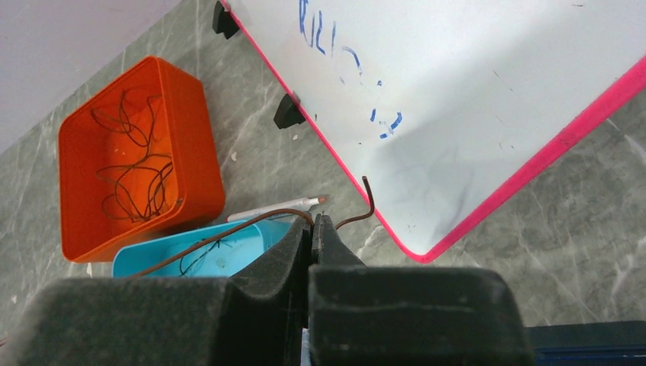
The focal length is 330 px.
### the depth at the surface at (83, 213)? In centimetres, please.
39.2 centimetres.

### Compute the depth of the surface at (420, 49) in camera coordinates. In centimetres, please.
14.6 centimetres.

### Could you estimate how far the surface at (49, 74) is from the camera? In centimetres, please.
48.2 centimetres.

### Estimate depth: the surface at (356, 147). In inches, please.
9.3 inches.

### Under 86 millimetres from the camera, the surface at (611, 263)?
No.

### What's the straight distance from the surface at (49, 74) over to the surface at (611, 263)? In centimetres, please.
68.4 centimetres.

